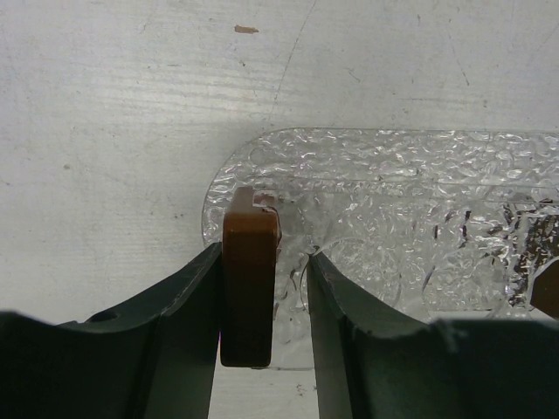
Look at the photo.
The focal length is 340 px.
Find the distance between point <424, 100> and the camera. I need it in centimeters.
20 cm.
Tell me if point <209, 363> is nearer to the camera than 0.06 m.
No.
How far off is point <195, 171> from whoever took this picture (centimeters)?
20 cm.
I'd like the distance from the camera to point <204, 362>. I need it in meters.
0.10 m.
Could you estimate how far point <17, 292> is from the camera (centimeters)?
20 cm.
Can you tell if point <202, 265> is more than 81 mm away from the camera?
Yes.
